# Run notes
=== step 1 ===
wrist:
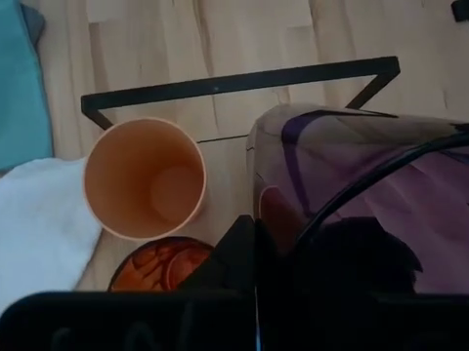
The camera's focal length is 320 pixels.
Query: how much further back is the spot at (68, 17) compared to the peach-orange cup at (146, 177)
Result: Estimated 4.0 inches.
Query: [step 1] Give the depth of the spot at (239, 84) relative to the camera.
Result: Maybe 7.8 inches.
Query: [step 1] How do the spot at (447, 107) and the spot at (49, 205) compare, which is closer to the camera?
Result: The spot at (49, 205) sits closer.
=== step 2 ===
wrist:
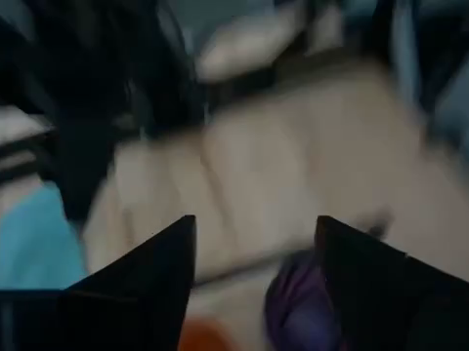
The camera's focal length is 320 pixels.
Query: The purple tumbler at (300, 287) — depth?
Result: Somewhere near 7.8 inches.
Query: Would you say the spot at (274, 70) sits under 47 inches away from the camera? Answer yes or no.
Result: yes
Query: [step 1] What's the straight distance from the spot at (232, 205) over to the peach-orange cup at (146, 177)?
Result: approx 4.3 inches
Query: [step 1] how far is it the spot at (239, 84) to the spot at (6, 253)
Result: About 13.0 inches.
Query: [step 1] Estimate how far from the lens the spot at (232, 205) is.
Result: Somewhere near 14.3 inches.
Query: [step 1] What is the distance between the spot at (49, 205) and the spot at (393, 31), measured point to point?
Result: Approximately 17.9 inches.
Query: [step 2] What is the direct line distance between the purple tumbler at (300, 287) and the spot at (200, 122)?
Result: 14.6 inches or so.
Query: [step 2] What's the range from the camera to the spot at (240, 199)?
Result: Maybe 17.6 inches.
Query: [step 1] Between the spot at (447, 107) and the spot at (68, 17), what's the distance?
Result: I get 19.1 inches.
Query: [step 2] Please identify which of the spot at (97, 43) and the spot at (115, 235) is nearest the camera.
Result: The spot at (97, 43) is in front.
